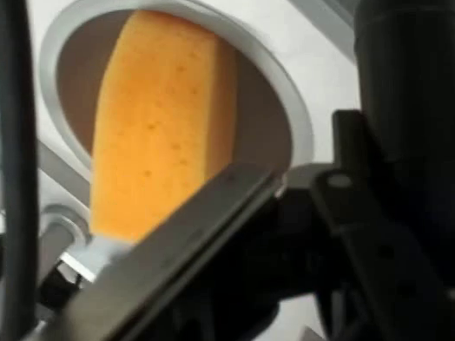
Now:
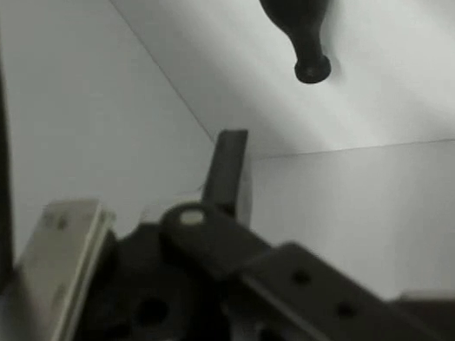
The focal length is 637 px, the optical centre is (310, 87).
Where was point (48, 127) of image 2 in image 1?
out of view
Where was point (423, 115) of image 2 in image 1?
out of view
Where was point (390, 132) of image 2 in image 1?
out of view
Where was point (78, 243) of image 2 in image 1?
on the gripper
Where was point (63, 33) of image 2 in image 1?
out of view
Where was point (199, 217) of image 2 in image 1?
on the gripper
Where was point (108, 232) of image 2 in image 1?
on the gripper
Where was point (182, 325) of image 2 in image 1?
on the gripper
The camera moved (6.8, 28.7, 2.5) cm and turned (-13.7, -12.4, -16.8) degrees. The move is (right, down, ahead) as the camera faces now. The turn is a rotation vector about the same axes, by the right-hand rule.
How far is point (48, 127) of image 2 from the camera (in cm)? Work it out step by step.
Match in image 1: out of view, so can't triangulate
Depth ~ 40.2 cm
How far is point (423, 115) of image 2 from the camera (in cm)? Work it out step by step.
Match in image 1: out of view, so can't triangulate
Depth ~ 31.7 cm
